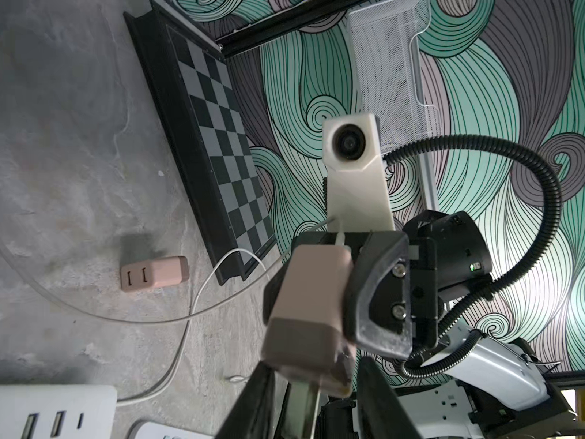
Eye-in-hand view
To land on the plug, should the white power strip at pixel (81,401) move up or down on screen?
a. down b. up

b

which way from the jaws is the white power strip in the image, right or left?
a. right b. left

b

Are the parallel jaws to the right of the plug?
a. Yes b. No

a

